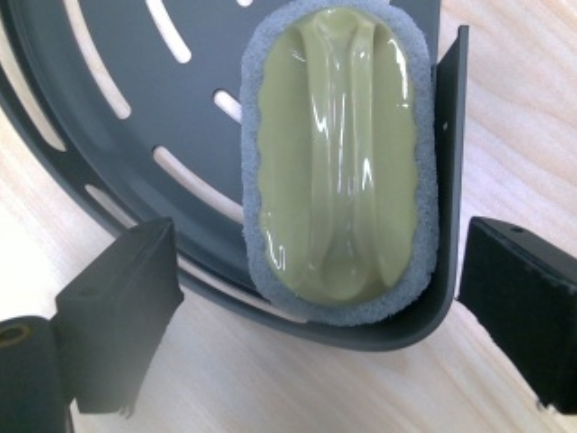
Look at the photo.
By what amount is the spot at pixel column 404, row 42 deeper than the spot at pixel column 127, row 313, in cm? Digits only.
8.9
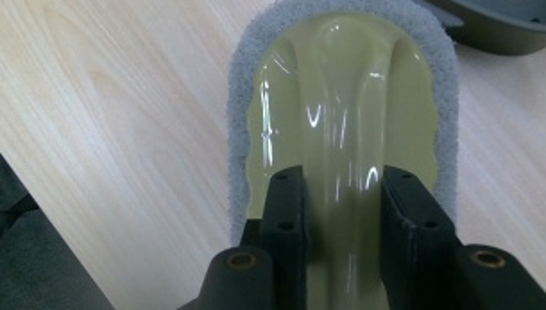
By what amount is the spot at pixel column 176, row 79 deeper than the spot at pixel column 398, row 280, in cm? Digits only.
12.9
